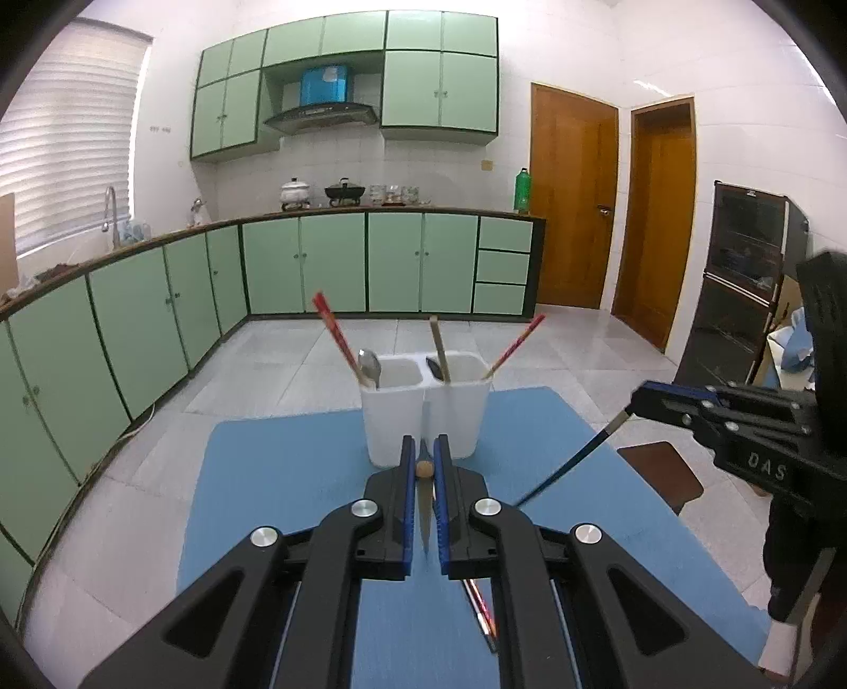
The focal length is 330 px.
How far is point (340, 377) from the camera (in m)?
1.545
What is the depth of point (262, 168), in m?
2.089
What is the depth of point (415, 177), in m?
2.224
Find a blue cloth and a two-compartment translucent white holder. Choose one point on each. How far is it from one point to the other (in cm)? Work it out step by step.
Blue cloth: pixel (280, 472), depth ≈ 36.2 cm
Two-compartment translucent white holder: pixel (413, 403), depth ≈ 34.2 cm
Offset in the image plane ≈ 19.3 cm
Depth offset = 36.2 - 34.2 = 2.0 cm
Straight-line distance = √(offset in the image plane² + depth offset²) = √(19.3² + 2.0²) = 19.4 cm
